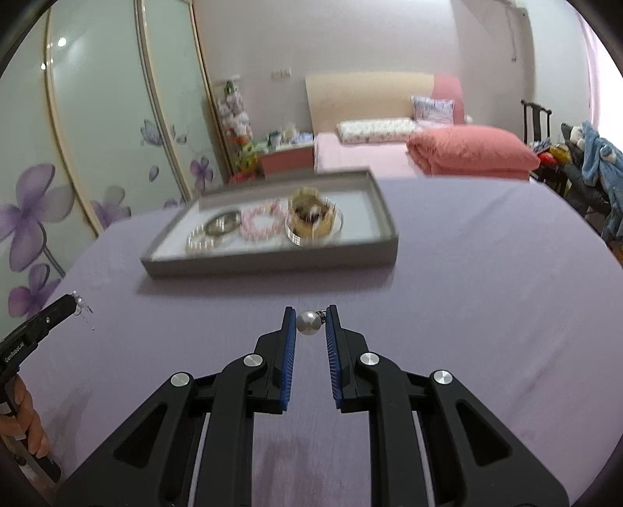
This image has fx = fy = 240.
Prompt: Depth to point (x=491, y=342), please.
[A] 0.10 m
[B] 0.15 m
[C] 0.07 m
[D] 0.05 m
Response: B

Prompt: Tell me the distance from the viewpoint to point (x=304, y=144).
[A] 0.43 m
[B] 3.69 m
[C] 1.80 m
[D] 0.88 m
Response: C

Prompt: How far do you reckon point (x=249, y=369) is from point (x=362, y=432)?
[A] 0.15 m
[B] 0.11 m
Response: B

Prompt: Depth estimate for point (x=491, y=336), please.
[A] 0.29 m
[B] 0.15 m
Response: B

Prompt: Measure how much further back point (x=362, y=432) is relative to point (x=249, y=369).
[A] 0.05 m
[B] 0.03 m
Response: A

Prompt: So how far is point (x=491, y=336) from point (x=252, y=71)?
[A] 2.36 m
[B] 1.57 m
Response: A

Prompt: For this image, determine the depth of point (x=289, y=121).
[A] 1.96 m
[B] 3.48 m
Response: A

